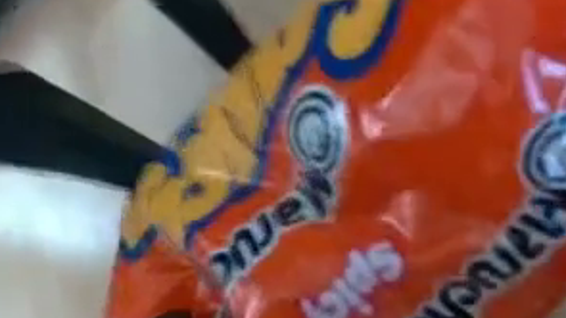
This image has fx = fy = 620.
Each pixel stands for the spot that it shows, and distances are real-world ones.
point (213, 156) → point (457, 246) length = 1.8 inches
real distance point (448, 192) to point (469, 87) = 0.6 inches
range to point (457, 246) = 3.3 inches
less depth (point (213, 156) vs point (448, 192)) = point (448, 192)
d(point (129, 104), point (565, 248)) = 6.5 inches
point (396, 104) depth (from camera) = 3.4 inches
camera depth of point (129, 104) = 8.5 inches
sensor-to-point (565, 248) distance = 3.3 inches
